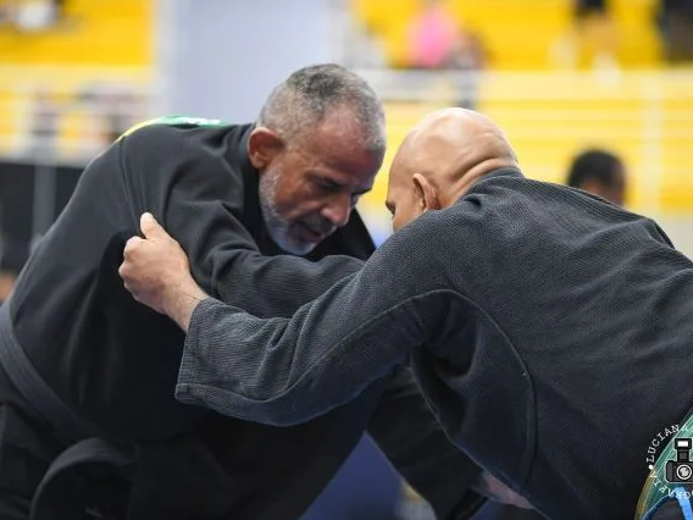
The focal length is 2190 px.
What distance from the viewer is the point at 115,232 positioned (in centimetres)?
450

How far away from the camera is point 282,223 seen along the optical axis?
4.82m

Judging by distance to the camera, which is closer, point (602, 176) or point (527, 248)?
point (527, 248)

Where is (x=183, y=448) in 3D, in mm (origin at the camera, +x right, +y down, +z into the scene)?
(-342, 396, 4592)

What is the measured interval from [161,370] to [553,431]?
4.29 ft

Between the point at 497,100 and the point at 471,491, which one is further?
the point at 497,100

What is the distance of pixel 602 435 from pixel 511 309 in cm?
25

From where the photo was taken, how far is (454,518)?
4.95 m

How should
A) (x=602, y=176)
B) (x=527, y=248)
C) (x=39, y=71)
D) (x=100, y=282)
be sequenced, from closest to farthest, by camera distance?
1. (x=527, y=248)
2. (x=100, y=282)
3. (x=602, y=176)
4. (x=39, y=71)

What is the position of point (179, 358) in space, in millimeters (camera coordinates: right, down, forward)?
(-347, 204, 4554)

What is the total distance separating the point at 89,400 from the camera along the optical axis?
455cm

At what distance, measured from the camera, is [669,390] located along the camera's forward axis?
131 inches

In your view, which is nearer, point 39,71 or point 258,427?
point 258,427

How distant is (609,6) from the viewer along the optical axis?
58.5ft

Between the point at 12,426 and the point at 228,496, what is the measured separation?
490 mm

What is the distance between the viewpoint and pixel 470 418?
364cm

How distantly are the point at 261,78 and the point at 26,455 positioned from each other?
15.4m

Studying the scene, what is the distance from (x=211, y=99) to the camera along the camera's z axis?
19907mm

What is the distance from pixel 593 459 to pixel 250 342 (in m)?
0.67

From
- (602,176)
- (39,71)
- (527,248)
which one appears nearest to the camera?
(527,248)

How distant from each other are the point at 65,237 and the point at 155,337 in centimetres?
42

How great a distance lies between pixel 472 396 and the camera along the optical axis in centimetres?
357

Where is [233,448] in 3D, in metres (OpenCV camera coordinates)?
(-0.24, 0.40, 4.68)
